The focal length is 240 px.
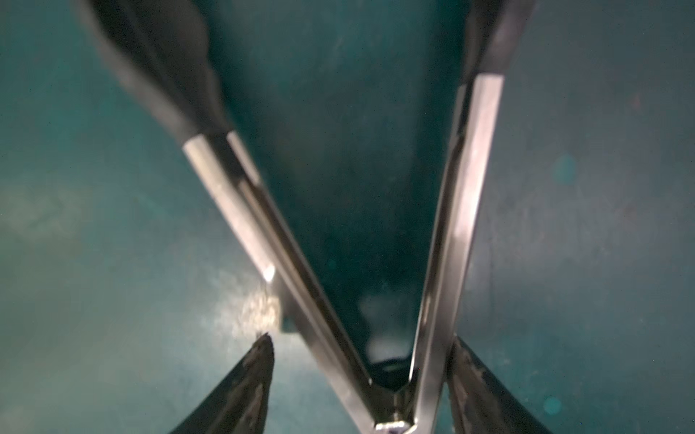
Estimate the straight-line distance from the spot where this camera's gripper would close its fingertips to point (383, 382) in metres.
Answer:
0.027

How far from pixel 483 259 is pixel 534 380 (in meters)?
0.061

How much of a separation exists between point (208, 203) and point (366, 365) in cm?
9.0

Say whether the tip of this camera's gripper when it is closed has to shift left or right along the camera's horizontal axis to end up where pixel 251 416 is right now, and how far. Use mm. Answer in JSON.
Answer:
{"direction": "left", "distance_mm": 33}

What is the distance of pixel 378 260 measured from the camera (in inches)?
3.76

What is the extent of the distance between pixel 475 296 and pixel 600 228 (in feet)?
0.167

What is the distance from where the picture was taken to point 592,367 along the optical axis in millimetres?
105

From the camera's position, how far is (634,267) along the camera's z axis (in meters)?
0.095

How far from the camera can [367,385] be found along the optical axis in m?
0.096

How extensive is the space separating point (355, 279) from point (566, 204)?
82 millimetres

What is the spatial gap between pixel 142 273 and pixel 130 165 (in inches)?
1.59

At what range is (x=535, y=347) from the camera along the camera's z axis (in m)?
0.103

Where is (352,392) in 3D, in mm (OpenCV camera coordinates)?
(-1, 61, 88)

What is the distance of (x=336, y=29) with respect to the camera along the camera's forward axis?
0.078 meters

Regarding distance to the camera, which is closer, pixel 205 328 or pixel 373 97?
pixel 373 97

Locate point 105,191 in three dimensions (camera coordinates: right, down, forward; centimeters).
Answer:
(-9.4, -0.7, 9.1)

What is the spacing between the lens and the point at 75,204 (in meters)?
0.092

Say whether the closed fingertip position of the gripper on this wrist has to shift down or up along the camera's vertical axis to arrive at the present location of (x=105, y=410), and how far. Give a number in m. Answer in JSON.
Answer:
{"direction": "down", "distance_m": 0.037}

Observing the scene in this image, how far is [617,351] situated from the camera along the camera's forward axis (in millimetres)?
103

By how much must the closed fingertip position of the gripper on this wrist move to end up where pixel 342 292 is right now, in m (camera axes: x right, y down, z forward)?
(-0.006, -0.020, 0.004)

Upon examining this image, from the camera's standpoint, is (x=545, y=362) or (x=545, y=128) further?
(x=545, y=362)

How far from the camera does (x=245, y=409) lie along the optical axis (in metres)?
0.073

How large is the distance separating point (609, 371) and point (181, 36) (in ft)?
0.652

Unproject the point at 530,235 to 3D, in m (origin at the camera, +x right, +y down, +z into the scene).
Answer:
(0.066, 0.008, 0.092)
